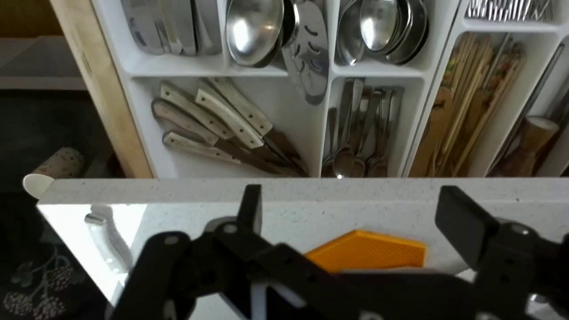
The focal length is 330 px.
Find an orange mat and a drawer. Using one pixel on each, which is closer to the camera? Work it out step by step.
Orange mat: pixel (369, 251), depth ≈ 40.9 cm
Drawer: pixel (95, 89), depth ≈ 34.7 cm
Compare the depths: 34.7 < 40.9
Answer: drawer
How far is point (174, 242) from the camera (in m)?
0.105
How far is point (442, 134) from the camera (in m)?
0.457
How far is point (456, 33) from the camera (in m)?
0.343
